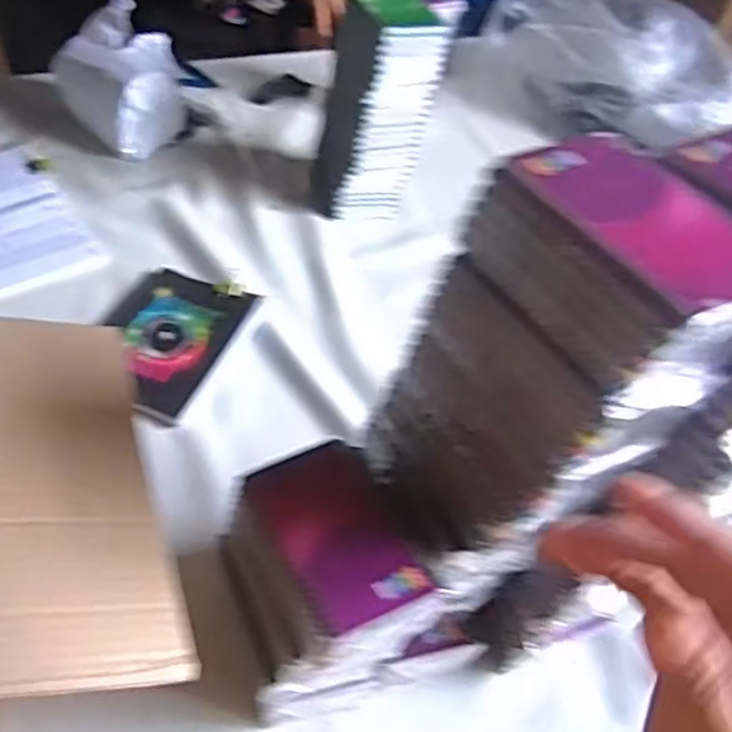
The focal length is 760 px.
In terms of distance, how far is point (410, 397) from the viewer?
0.541 meters

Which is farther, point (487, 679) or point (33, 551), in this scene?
point (487, 679)

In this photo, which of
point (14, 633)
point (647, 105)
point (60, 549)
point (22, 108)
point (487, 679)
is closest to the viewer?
point (14, 633)

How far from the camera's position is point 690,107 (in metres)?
1.475

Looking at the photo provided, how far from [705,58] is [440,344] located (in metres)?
1.255

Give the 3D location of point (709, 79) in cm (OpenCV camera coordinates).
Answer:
(56.9, -50.1, 150.2)

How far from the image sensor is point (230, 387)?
89.0cm

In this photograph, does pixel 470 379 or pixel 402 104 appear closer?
pixel 470 379

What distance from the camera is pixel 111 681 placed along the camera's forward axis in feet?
1.237

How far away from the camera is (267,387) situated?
2.965 ft

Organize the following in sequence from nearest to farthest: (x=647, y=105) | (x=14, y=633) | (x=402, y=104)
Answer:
(x=14, y=633) < (x=402, y=104) < (x=647, y=105)

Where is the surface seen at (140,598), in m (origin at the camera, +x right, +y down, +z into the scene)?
(-0.130, 0.132, 0.411)

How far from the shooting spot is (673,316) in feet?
1.223

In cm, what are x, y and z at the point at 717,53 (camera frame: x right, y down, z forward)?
(58.3, -54.6, 150.7)

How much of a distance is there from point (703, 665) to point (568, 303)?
0.695 feet

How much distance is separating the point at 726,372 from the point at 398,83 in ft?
2.398

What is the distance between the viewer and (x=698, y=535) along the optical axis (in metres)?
0.235

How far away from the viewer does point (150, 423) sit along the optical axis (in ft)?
2.705

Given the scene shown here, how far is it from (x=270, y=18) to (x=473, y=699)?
1.528m

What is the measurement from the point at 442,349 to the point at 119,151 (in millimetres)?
878

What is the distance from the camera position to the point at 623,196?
0.431 meters

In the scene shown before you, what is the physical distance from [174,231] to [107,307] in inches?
7.50

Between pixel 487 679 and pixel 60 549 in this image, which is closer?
pixel 60 549
